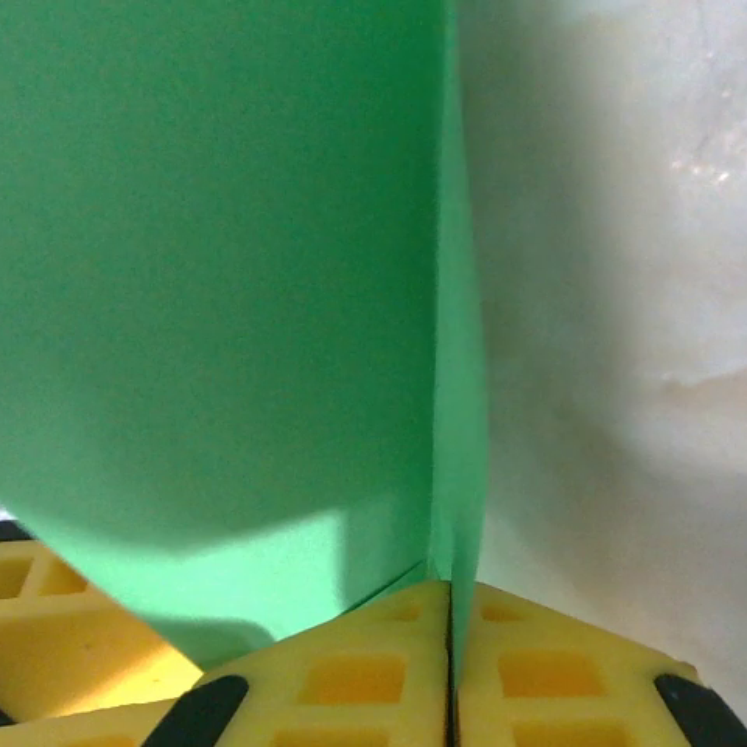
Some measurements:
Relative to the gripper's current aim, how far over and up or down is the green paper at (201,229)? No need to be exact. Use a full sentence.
Before approaching the green paper at (201,229), the arm must first move 0.03m to the left and 0.06m up.

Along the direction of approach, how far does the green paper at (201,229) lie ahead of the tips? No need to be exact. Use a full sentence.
Counting only the direction the gripper points, the green paper at (201,229) is ahead of the jaw tips by 0.01m.

